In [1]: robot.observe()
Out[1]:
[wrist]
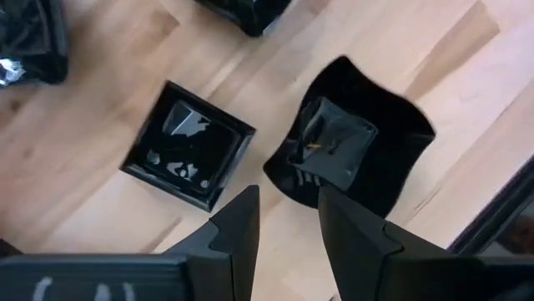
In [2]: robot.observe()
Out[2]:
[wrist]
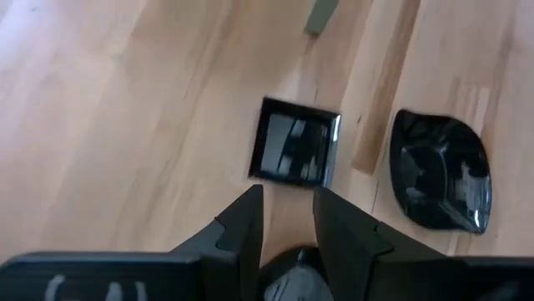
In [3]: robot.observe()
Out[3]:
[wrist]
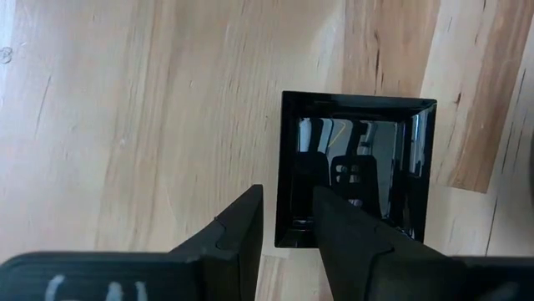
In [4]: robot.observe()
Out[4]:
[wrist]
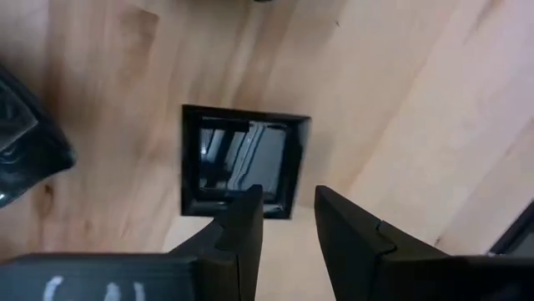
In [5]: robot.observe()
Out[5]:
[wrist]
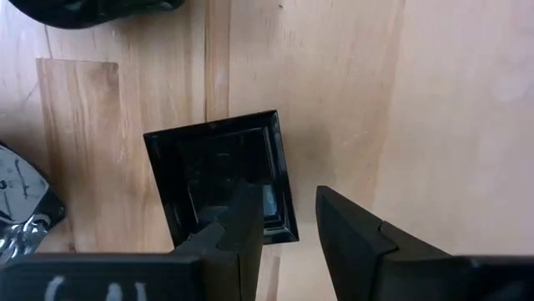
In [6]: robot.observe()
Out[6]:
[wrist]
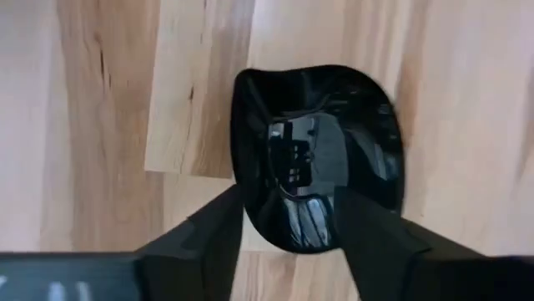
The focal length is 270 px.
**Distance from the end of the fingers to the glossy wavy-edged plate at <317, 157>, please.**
about 1.4 inches

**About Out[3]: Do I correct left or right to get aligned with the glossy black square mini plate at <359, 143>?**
right

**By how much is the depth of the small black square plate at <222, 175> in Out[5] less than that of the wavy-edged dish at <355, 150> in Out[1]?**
1.9 inches

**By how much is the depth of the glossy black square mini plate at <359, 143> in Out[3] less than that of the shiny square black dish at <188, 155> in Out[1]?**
2.3 inches

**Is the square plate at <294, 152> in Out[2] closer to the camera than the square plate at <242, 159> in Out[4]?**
no

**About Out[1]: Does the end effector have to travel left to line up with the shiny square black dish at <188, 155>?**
yes

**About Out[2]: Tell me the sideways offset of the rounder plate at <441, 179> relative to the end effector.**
5.1 inches right

